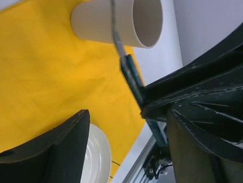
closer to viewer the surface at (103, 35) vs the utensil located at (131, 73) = The utensil located at (131, 73)
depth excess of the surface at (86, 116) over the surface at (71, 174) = 0.035 m
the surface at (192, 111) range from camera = 0.151 m
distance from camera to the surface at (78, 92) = 0.362 m
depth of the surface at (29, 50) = 0.284 m
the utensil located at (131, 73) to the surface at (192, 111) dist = 0.056 m
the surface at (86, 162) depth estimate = 0.387 m
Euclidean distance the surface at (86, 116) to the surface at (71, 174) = 0.043 m
